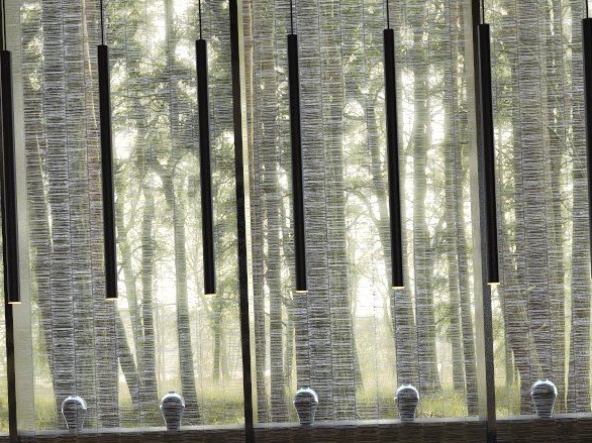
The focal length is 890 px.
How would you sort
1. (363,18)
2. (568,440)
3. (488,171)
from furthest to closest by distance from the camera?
(363,18), (568,440), (488,171)

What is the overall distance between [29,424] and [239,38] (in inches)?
110

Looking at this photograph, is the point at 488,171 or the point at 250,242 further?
the point at 250,242

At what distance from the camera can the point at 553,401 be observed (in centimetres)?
545

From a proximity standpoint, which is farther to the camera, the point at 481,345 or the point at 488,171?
the point at 481,345

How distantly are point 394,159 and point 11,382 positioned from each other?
286 cm

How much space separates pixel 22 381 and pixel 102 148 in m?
2.00

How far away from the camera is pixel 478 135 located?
562cm

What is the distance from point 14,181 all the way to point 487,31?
8.01ft

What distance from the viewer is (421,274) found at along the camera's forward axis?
220 inches

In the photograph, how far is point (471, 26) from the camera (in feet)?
18.9

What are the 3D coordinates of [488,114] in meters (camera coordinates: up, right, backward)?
(0.51, 0.93, -4.44)

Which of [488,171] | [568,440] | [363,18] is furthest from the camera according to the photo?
[363,18]

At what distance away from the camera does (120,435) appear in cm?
555

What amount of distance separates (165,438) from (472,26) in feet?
10.5

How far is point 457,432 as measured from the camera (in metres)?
5.46

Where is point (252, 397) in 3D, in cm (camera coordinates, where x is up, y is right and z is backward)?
(-109, -27, -548)

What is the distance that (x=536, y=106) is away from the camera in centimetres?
1880

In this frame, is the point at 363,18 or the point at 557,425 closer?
the point at 557,425

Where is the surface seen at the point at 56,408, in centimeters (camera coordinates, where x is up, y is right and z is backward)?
(-119, -153, -559)

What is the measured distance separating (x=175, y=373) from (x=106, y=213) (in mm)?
1511

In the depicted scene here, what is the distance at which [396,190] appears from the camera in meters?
4.41

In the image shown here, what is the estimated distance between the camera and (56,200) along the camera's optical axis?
19021 millimetres
